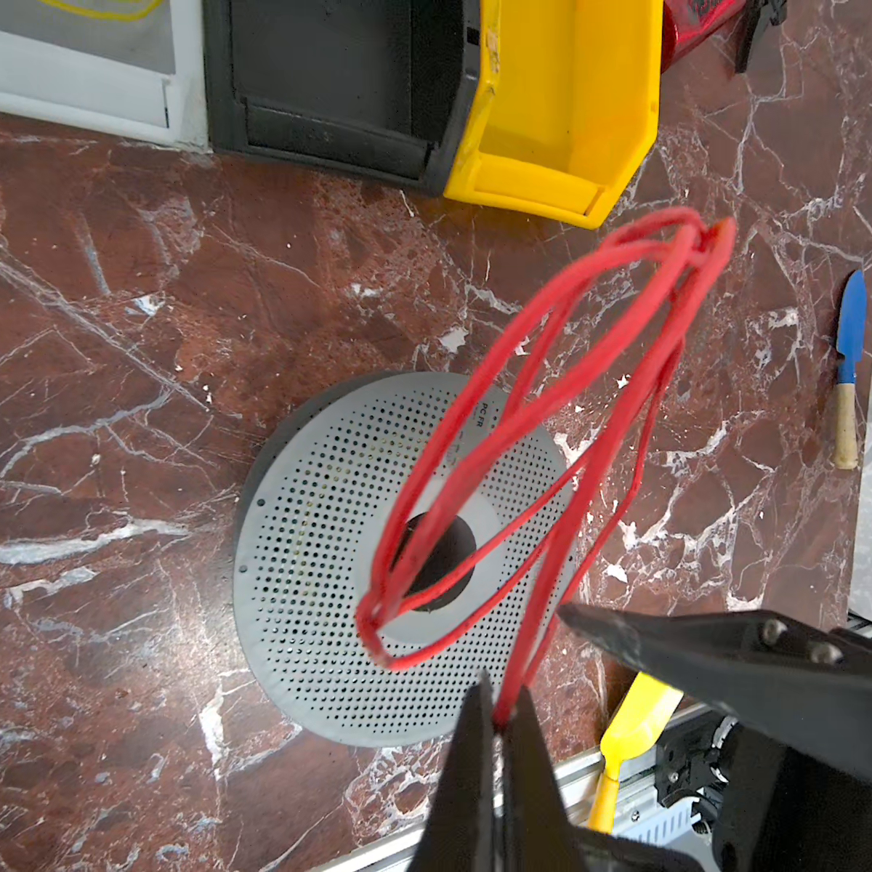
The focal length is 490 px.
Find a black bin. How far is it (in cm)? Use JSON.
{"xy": [339, 83], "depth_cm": 28.5}
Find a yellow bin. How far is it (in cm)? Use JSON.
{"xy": [562, 119], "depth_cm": 35.7}
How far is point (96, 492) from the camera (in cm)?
25.5
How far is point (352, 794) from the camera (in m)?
0.340
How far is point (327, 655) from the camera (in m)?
0.253
